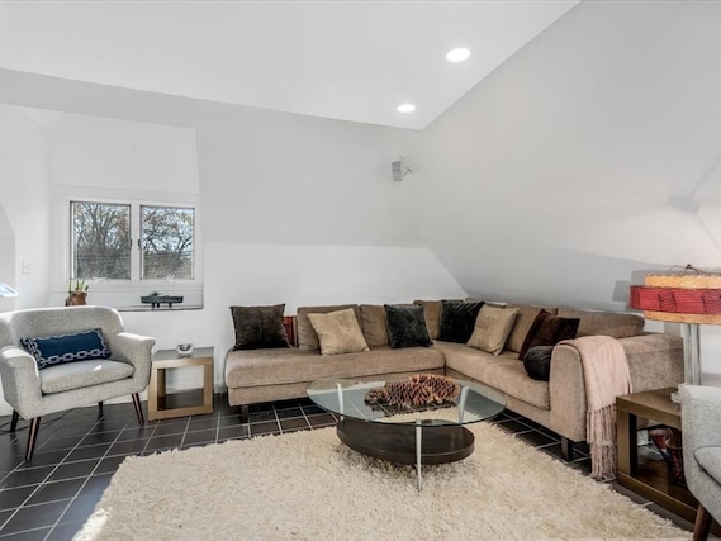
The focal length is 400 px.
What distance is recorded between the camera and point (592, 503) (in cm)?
195

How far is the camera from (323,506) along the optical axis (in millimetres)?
2005

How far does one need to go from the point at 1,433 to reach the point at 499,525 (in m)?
3.51

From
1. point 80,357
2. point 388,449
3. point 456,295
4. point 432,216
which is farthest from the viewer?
point 456,295

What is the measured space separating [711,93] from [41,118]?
190 inches

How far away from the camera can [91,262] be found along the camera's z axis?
13.6 ft

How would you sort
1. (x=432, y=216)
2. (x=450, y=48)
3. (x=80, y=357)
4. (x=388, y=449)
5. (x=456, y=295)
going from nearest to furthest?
(x=450, y=48) → (x=388, y=449) → (x=80, y=357) → (x=432, y=216) → (x=456, y=295)

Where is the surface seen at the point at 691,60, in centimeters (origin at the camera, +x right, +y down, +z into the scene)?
(140, -89, 161)

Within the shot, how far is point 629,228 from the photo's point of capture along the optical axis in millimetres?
2580

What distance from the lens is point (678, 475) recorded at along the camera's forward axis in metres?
2.06

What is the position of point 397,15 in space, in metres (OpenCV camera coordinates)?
(0.15, -1.03, 1.59)

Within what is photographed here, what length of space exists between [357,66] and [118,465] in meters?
2.75

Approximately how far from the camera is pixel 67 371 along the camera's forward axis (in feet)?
9.42

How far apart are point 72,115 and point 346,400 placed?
363 centimetres

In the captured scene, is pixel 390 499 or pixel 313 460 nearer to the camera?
pixel 390 499

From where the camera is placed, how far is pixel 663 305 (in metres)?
2.06

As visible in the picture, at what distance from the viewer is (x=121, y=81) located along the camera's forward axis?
2177 mm

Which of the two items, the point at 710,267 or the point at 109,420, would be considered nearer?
the point at 710,267

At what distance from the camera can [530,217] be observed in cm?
317

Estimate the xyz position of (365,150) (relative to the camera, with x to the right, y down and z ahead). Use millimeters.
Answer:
(53, -1105, 3640)

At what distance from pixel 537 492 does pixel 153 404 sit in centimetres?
291

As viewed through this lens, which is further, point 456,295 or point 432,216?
point 456,295

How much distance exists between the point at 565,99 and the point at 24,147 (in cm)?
421
